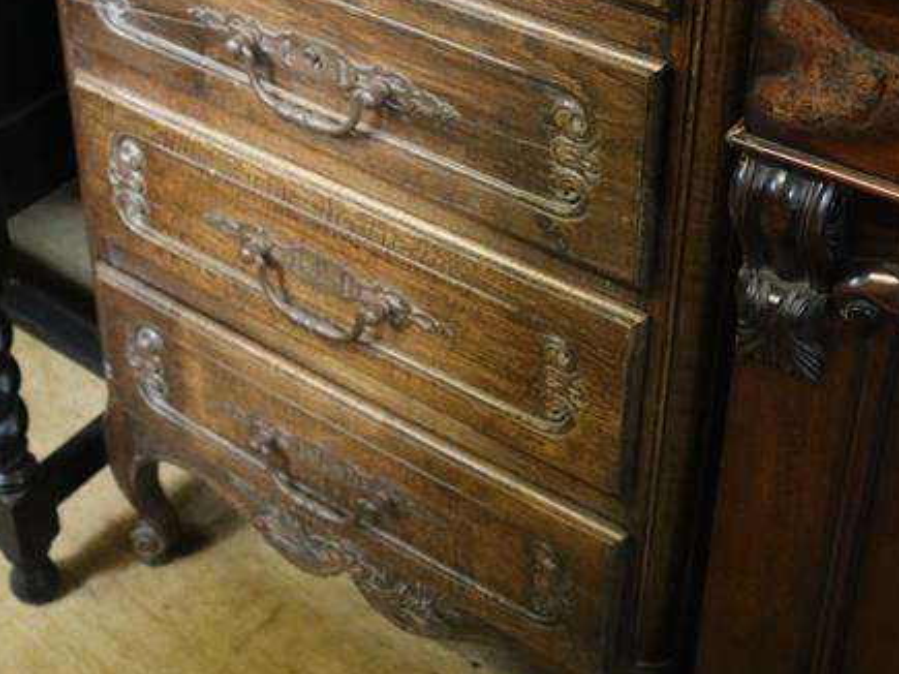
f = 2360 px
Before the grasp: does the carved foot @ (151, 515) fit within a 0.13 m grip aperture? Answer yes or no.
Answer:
yes
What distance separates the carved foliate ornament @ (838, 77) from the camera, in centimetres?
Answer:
153.5 cm
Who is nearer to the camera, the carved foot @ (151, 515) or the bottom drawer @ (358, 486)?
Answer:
the bottom drawer
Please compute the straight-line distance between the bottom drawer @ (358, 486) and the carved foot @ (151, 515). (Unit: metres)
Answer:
0.454 m
